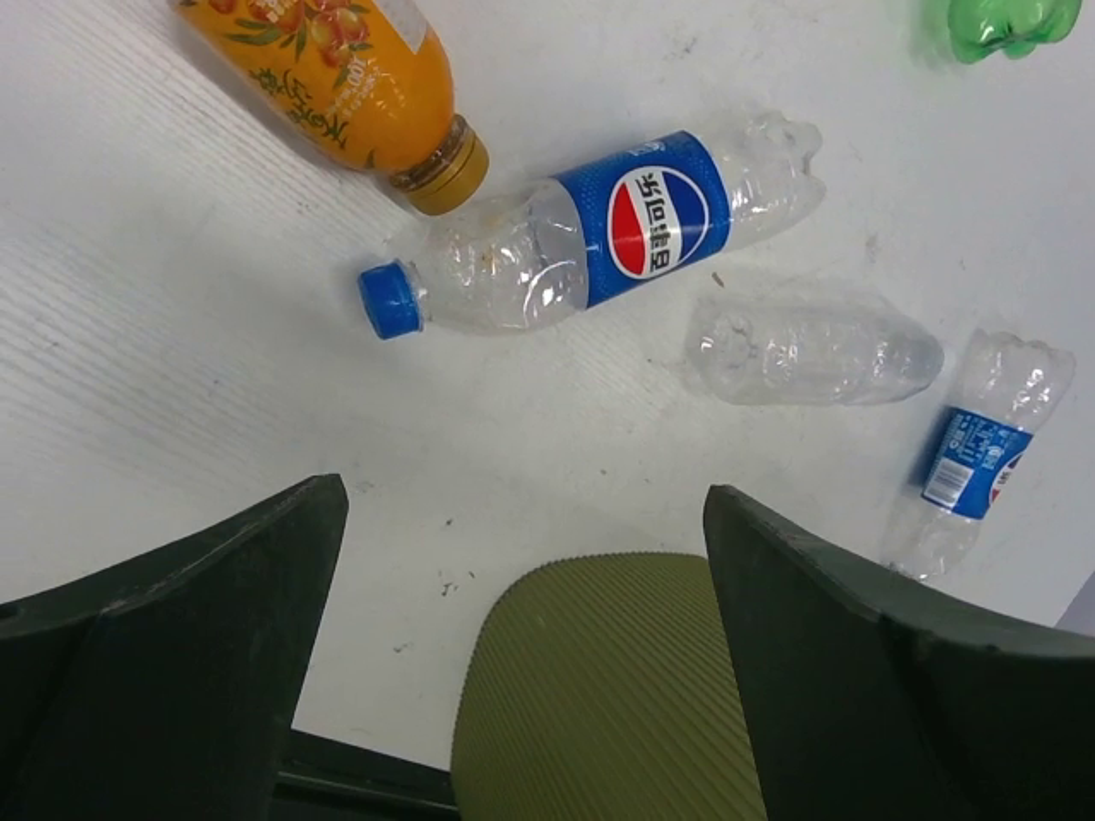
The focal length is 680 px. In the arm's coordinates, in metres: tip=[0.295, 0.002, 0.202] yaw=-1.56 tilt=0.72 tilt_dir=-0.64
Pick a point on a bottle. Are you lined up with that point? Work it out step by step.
Bottle: at (526, 257)
Spot straight below the gripper: (347, 337)
Offset right in the picture ≈ 0.068 m
Offset up in the picture ≈ 0.036 m
Picture right, in the arm's axes = (cos(yaw), sin(yaw)) = (cos(-1.56), sin(-1.56)) = (0.011, -1.000)
Picture up, in the arm's axes = (-sin(yaw), cos(yaw)) = (1.000, 0.011)
Move = offset right × picture right + offset up × picture up = 0.068 × (0.011, -1.000) + 0.036 × (1.000, 0.011) = (0.037, -0.068) m
New position = tip + move = (0.295, 0.002) + (0.037, -0.068) = (0.332, -0.066) m
Length of the move = √(0.037² + (-0.068)²) = 0.077 m
Lined up (within 0.02 m)? 0.077 ≥ 0.02, so no
